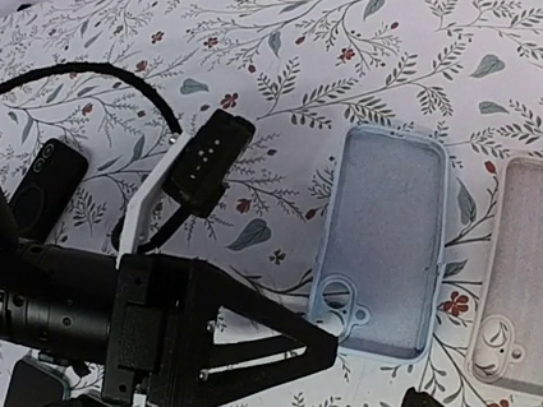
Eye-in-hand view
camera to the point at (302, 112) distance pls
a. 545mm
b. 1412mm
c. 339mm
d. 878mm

c

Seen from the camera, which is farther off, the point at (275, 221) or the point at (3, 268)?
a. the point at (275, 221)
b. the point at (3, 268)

a

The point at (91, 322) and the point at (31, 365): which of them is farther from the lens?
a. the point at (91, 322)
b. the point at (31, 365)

b

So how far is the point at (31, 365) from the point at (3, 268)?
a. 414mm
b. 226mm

b

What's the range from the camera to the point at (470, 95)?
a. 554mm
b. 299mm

b

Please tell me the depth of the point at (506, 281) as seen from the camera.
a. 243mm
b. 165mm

a

